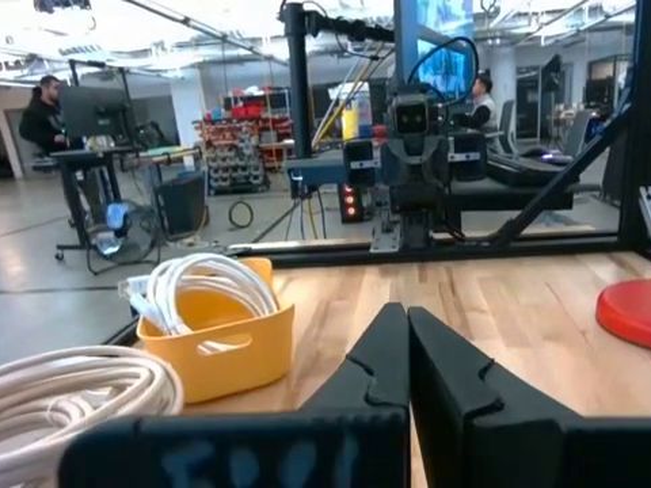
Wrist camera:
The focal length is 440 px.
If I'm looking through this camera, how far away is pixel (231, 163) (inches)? It's 177.1 inches away.
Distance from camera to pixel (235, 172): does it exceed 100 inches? Yes
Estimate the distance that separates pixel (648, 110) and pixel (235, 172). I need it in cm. Estimated: 418.3 centimetres.
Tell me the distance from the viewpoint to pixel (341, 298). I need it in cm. Looks like 52.6 centimetres.
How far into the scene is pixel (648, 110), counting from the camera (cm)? I'd say 60.9 centimetres.
